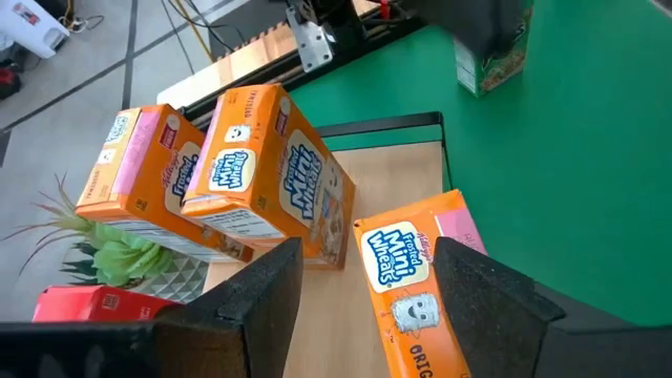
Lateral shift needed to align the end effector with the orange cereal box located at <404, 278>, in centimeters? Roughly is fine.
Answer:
right by 1cm
